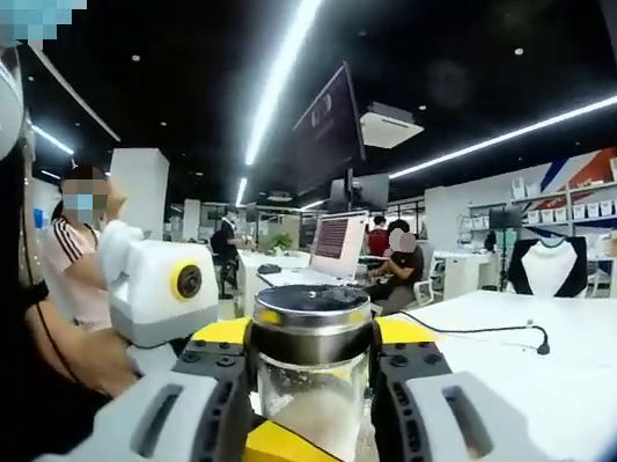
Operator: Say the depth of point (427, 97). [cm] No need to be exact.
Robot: 241 cm
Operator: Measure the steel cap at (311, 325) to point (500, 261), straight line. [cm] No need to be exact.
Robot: 439 cm
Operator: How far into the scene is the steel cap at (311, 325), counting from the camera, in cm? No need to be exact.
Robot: 9 cm
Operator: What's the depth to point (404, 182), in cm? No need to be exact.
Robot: 531 cm
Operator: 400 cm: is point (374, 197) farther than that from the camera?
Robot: no
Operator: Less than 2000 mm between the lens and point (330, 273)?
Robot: yes
